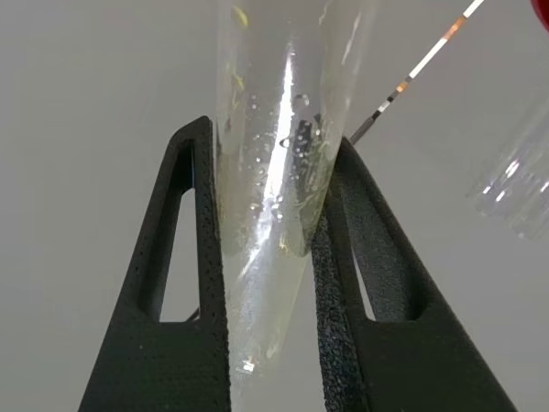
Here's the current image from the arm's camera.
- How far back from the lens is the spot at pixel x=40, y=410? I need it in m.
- The spot at pixel x=40, y=410 sits about 0.464 metres away.
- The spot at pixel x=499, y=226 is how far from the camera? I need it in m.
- 0.418 metres from the camera.
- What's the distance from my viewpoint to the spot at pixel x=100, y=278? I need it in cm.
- 44.8 centimetres from the camera.
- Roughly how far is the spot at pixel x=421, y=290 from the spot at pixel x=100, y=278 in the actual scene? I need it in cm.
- Best guess: 39.3 centimetres.
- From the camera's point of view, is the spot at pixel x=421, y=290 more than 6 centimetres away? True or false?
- true
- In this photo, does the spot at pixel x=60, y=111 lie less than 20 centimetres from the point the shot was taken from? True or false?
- false
